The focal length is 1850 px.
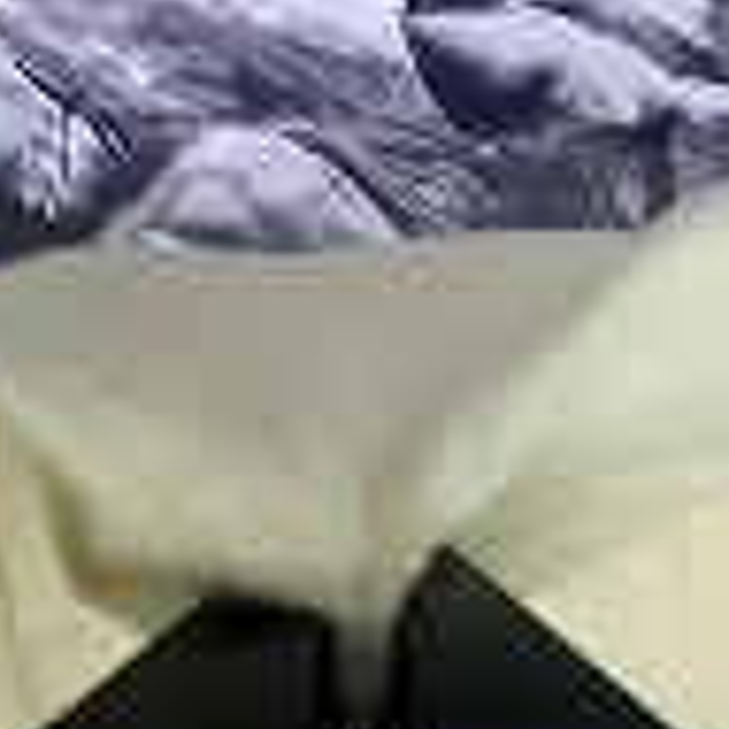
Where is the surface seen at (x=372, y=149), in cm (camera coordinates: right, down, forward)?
(0.1, -4.0, 34.5)

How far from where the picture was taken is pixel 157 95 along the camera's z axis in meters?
0.320

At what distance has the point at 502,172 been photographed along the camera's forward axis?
1.185 feet

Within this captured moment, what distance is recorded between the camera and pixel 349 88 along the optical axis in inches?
13.42

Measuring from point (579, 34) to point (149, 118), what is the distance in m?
0.097

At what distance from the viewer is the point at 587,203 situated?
0.373 meters

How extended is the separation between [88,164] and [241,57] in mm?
36

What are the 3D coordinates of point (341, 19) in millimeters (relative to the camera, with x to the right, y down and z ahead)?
(-4, -64, 338)

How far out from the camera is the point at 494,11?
1.169 ft

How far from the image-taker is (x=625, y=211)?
379 mm

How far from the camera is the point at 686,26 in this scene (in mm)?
382

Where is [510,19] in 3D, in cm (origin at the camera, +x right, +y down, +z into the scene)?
(2.9, -6.8, 35.8)

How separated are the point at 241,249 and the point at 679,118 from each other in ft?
0.350

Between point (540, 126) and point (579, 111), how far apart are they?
0.010 metres

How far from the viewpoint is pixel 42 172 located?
0.310 m

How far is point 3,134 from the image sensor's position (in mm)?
306
